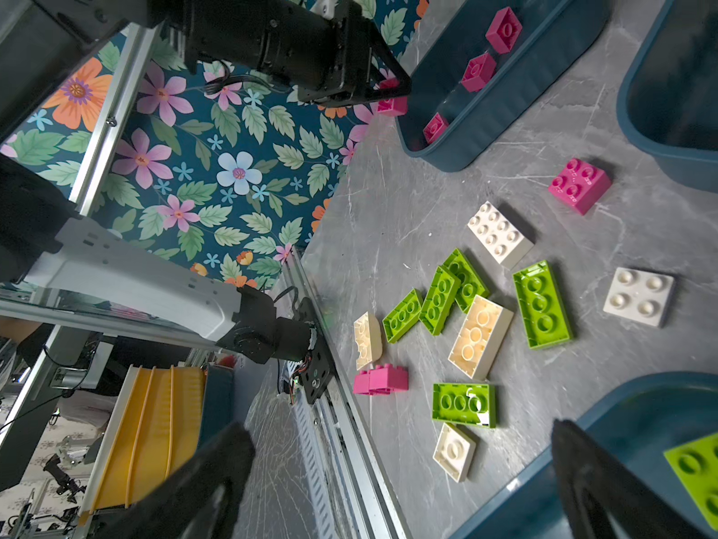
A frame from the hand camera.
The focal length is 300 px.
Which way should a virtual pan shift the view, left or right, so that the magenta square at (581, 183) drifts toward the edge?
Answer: left
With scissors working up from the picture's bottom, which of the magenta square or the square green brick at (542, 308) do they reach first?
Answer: the square green brick
